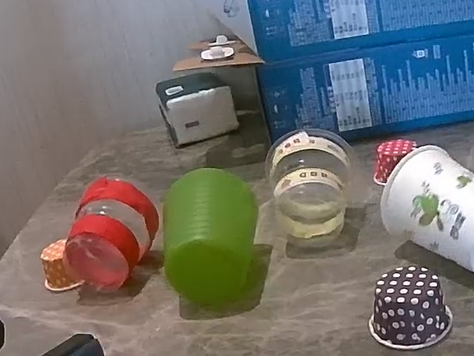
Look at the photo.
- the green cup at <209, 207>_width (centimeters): 6.0
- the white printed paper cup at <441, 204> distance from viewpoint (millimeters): 357
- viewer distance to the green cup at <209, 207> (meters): 0.389
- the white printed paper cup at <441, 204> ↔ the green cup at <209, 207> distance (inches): 5.9
